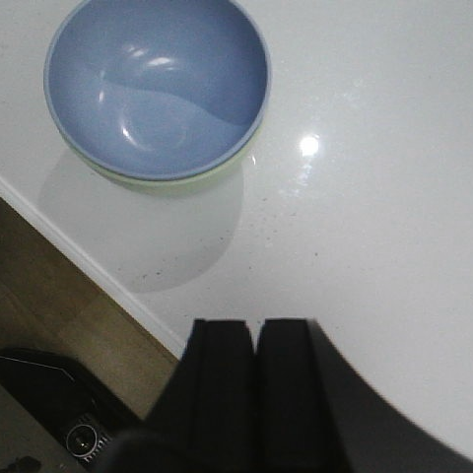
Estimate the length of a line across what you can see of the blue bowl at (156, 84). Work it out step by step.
Actual span: about 13.1 cm
Opposite edges: (44, 90), (267, 90)
Apparent span = 267 - 44 = 223 px
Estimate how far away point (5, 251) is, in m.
1.060
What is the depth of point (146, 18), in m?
0.327
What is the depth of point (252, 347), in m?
0.104
